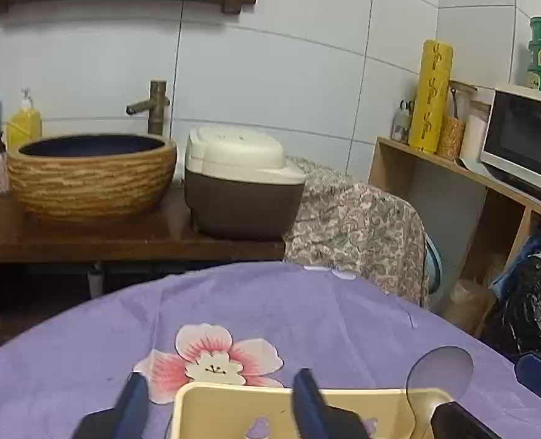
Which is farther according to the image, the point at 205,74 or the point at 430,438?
the point at 205,74

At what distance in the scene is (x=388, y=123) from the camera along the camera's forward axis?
50.41 inches

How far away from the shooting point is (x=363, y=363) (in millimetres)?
415

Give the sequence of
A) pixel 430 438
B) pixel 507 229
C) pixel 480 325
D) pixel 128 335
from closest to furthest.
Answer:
pixel 430 438 < pixel 128 335 < pixel 480 325 < pixel 507 229

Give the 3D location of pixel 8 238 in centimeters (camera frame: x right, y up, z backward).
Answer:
(-48.9, -1.8, -59.1)

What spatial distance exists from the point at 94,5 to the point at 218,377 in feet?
3.325

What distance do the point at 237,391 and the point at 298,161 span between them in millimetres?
976

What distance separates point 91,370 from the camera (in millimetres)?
327

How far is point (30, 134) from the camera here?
858 mm

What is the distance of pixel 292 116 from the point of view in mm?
1165

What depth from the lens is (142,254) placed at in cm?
66.1

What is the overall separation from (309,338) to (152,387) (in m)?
0.200

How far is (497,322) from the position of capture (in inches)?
28.37

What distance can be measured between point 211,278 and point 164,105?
63.8cm

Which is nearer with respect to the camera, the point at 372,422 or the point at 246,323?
the point at 372,422

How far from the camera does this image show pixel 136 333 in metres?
0.393

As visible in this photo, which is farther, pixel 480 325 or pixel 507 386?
pixel 480 325

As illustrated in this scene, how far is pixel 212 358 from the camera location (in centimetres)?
38.6

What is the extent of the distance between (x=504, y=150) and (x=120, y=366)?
1022mm

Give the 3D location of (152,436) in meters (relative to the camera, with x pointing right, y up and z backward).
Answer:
(-0.098, -0.183, -0.271)

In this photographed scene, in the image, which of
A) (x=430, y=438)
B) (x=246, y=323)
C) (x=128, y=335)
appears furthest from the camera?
(x=246, y=323)

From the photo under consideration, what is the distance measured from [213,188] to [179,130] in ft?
1.589

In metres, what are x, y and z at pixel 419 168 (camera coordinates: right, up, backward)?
(0.558, 0.204, -1.333)
